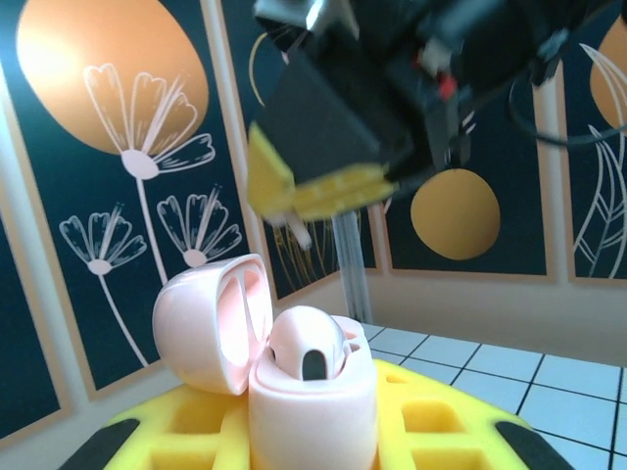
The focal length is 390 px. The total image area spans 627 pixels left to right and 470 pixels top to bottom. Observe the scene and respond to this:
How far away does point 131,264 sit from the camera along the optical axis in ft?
1.864

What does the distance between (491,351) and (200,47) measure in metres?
0.723

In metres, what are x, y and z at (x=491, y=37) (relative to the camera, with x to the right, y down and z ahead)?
(0.067, -0.074, 0.142)

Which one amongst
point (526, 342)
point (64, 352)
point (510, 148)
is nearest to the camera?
point (64, 352)

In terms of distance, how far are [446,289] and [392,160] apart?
71.0cm

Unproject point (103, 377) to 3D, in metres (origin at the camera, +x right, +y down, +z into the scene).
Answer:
(-0.291, 0.196, 0.536)

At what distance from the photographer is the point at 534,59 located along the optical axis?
0.151 meters

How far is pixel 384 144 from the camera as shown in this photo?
142 millimetres

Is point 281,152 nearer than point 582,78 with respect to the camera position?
Yes

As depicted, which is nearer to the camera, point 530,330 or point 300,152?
point 300,152

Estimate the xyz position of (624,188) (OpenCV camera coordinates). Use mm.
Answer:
(468, -73, 574)

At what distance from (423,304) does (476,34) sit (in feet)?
2.479

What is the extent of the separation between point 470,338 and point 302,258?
1.249 ft

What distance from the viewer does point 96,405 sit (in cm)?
52.8

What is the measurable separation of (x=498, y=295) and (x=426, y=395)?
0.743m

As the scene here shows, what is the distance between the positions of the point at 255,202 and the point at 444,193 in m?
0.652

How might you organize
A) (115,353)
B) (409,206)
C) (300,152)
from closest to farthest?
(300,152)
(115,353)
(409,206)

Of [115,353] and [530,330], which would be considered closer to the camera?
[115,353]

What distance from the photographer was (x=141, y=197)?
0.579 metres

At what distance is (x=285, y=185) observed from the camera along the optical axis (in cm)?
15.3

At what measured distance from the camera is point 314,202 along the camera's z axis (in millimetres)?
176

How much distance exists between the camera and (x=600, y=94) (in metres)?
0.564

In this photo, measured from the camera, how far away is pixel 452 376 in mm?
612
